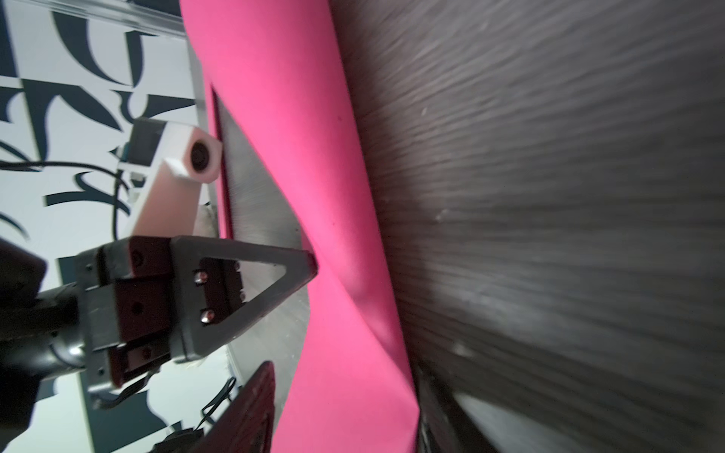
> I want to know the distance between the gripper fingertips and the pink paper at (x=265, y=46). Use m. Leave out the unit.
0.118
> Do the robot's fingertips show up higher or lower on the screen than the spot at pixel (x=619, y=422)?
higher
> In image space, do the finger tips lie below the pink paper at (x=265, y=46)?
yes
